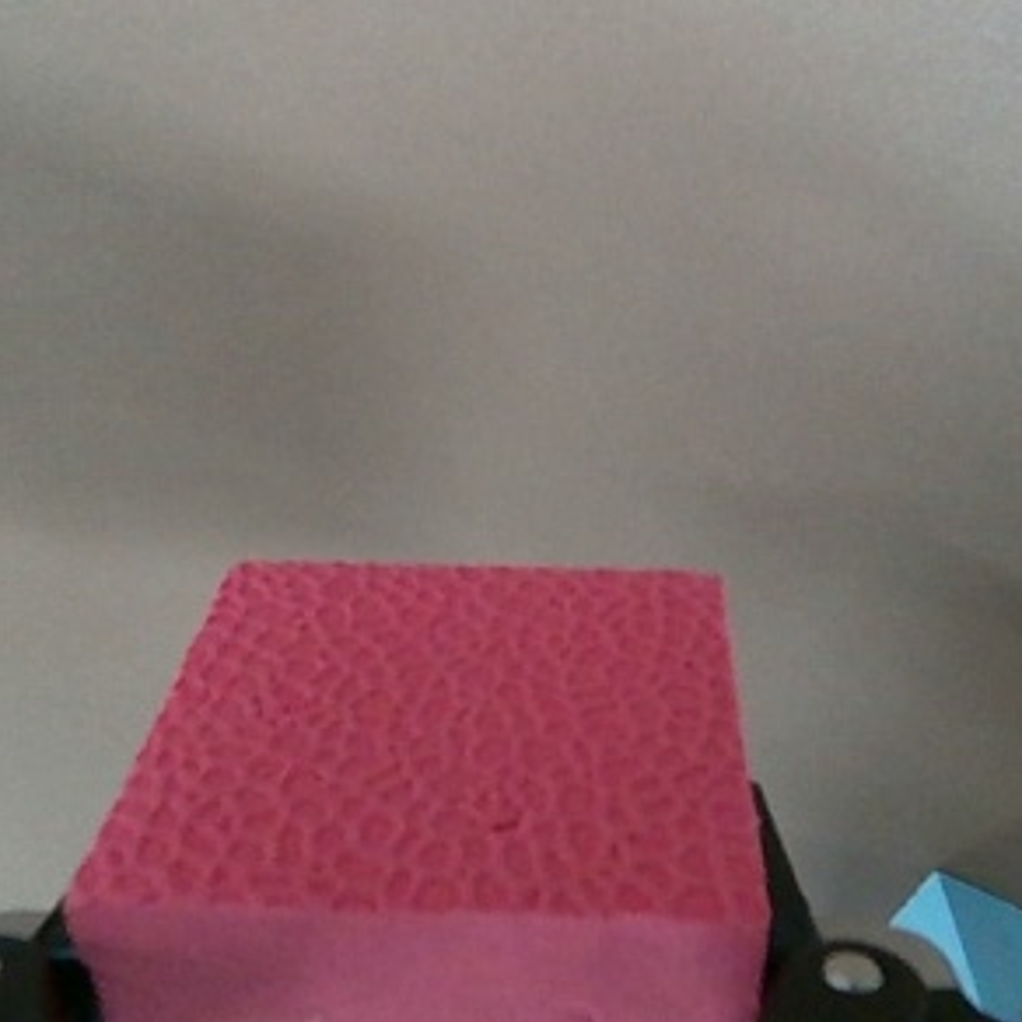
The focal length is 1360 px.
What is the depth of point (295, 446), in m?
0.273
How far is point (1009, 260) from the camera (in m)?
0.253
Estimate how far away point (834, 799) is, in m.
0.304
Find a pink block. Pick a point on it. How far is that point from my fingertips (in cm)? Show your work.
Where the fingertips would meet: at (454, 891), depth ≈ 16.4 cm
Pink block: at (425, 908), depth ≈ 11.0 cm
Ahead = object depth − fingertip depth = 11.0 − 16.4 = -5.4 cm
Right of the fingertips ≈ 0.1 cm
Down from the fingertips ≈ -1.9 cm
Distance = √(ahead² + right² + down²) = √((-5.4)² + 0.1² + (-1.9)²) = 5.7 cm
